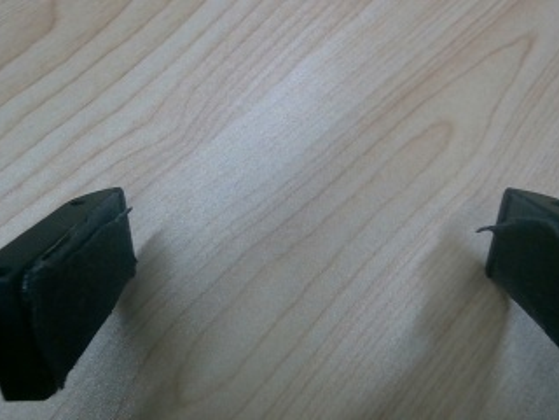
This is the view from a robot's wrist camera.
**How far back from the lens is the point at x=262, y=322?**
9.2 centimetres.

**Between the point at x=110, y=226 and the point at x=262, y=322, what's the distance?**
4.1 centimetres.

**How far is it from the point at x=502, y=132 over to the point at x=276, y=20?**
8.2 centimetres.

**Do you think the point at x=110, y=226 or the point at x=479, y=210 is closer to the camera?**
The point at x=110, y=226.

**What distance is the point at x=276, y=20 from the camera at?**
13.2 centimetres.

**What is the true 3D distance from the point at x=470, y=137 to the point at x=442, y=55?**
3.2 centimetres.

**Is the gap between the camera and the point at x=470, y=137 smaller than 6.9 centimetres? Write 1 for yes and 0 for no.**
0

